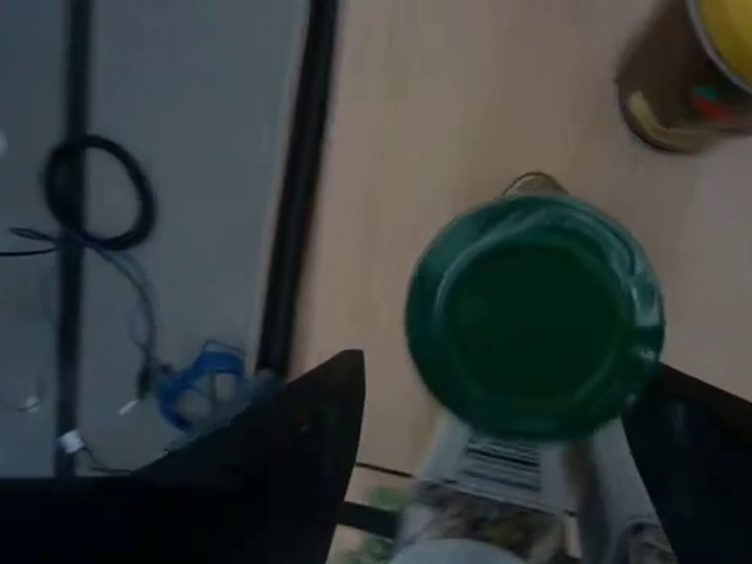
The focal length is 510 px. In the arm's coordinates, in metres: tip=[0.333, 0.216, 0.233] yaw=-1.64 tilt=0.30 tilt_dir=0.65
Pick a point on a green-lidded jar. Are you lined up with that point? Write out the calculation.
Green-lidded jar: pixel (533, 314)
Going straight down, the gripper lands at: (493, 376)
Gap right in the image ≈ 0.009 m
Gap up in the image ≈ 0.020 m
Image right, in the arm's axes = (cos(yaw), sin(yaw)) = (cos(-1.64), sin(-1.64)) = (-0.069, -0.998)
Image up, in the arm's axes = (-sin(yaw), cos(yaw)) = (0.998, -0.069)
Move = gap right · image right + gap up · image up = 0.009 · (-0.069, -0.998) + 0.020 · (0.998, -0.069) = (0.019, -0.010) m
Target = tip + move = (0.333, 0.216) + (0.019, -0.010) = (0.352, 0.206) m
Length of the move = √(0.019² + (-0.010)²) = 0.021 m
Lined up (within 0.02 m)? 0.021 ≥ 0.02, so no
